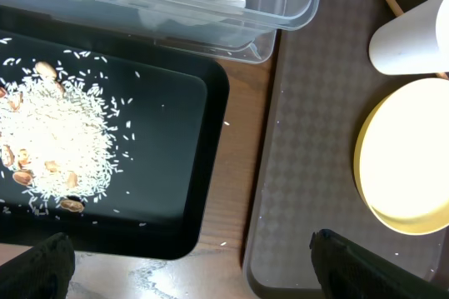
If a marble started at the yellow plate @ (413, 158) and rolled straight toward the right edge of the photo, would it cross the photo's centre line?
=> no
If this photo were flipped left-to-right, on which side would the yellow plate @ (413, 158) appear, left or right?
=> left
Would a gripper nudging the brown serving tray @ (296, 167) straight to the image's closest side edge push it left or right?
=> right
Taking x to grow rightward, would the offset dx = x_object - x_centre for the brown serving tray @ (296, 167) be negative or positive?
=> positive
